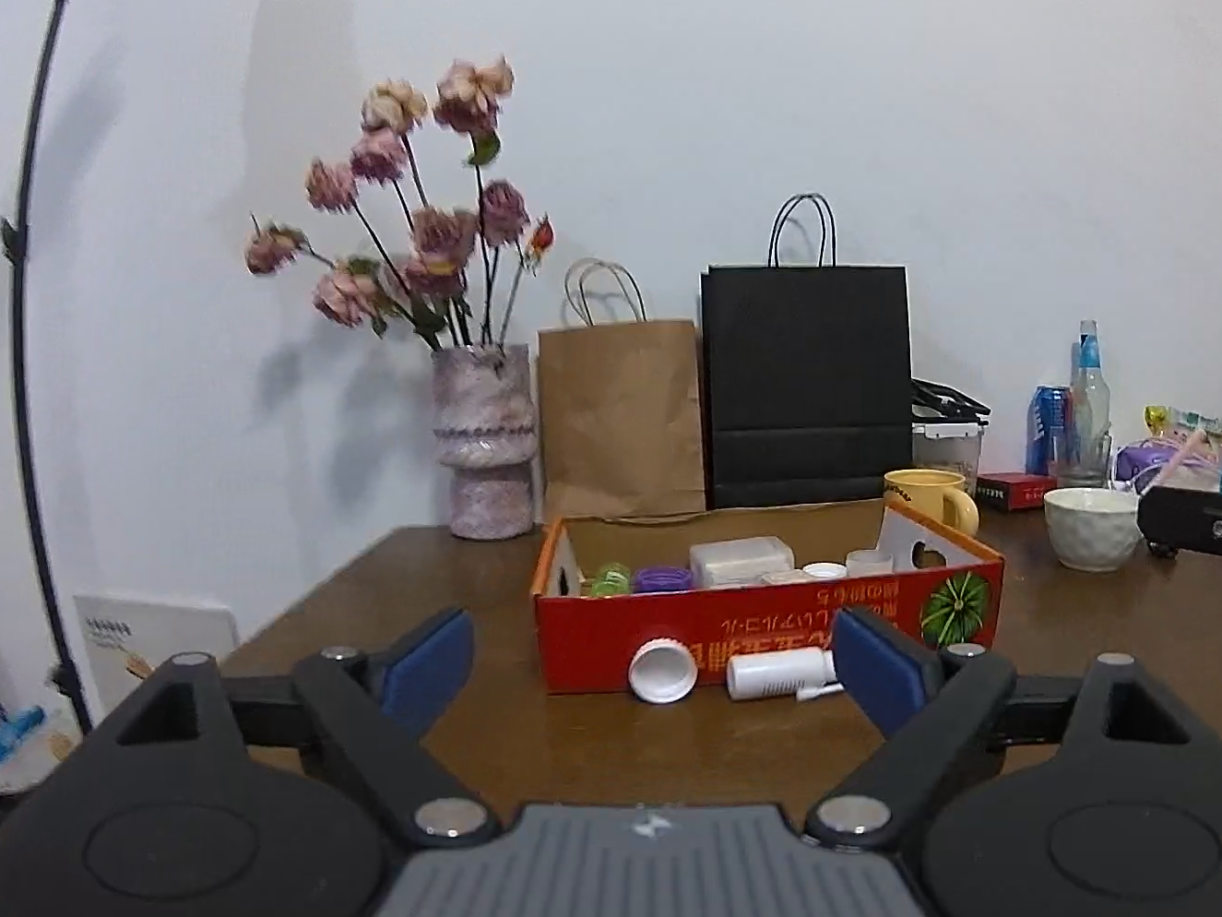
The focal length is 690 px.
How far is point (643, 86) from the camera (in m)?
0.87
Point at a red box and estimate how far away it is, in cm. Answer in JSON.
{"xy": [999, 491], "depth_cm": 85.8}
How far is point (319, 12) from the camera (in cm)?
84.3
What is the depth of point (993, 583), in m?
0.44
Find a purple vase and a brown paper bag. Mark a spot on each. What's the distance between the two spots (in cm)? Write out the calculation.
Purple vase: pixel (481, 387), depth ≈ 80.1 cm
Brown paper bag: pixel (620, 387), depth ≈ 86.6 cm
Gap in the image plane ≈ 16.2 cm
Depth gap = 86.6 - 80.1 = 6.5 cm
Straight-line distance = √(gap in the image plane² + depth gap²) = √(16.2² + 6.5²) = 17.5 cm
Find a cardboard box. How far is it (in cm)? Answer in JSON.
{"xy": [589, 637], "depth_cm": 42.4}
